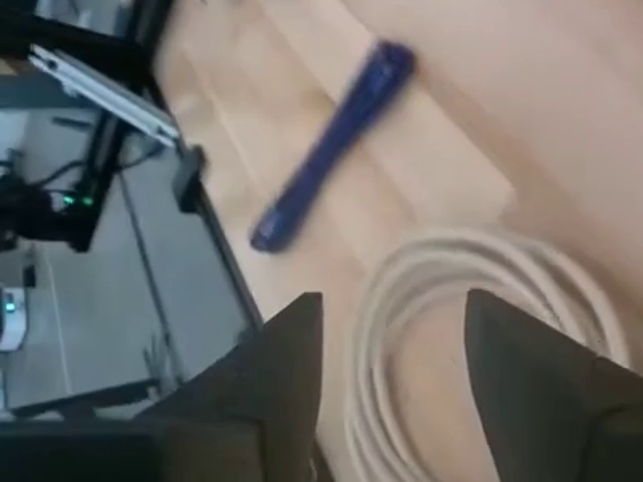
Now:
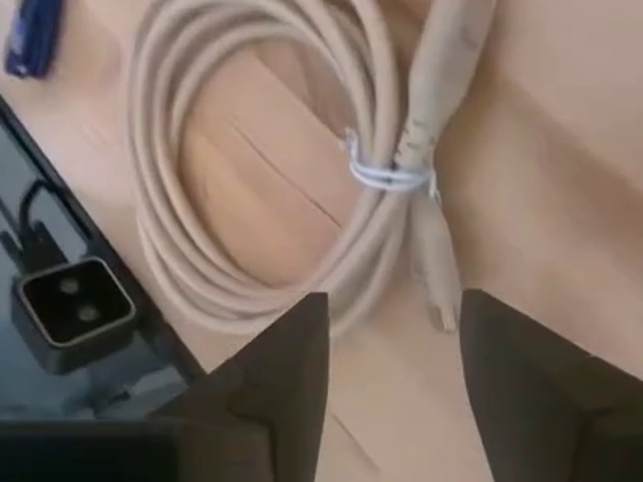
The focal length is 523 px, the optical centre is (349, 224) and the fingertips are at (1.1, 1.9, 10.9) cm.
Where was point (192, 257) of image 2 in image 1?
[396, 468]
